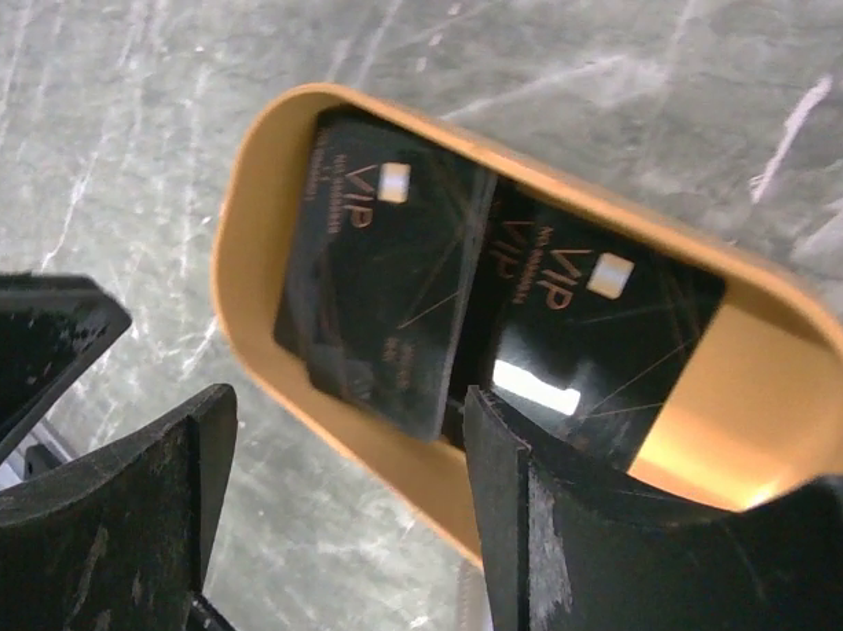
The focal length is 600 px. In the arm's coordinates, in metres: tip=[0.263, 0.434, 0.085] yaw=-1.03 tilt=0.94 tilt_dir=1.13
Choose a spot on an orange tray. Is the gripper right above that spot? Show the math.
Orange tray: at (772, 418)
Where the gripper would land: (437, 374)
Error right in the picture ≈ 0.084 m
Error up in the picture ≈ -0.006 m
Picture right, in the arm's axes = (cos(yaw), sin(yaw)) = (cos(-1.03), sin(-1.03)) = (0.515, -0.857)
Picture up, in the arm's axes = (-sin(yaw), cos(yaw)) = (0.857, 0.515)
Move = error right × picture right + error up × picture up = 0.084 × (0.515, -0.857) + (-0.006) × (0.857, 0.515) = (0.038, -0.075) m
Goal = tip + move = (0.263, 0.434) + (0.038, -0.075) = (0.301, 0.359) m
Length of the move = √(0.038² + (-0.075)²) = 0.084 m
Lined up (within 0.02 m)? 0.084 ≥ 0.02, so no
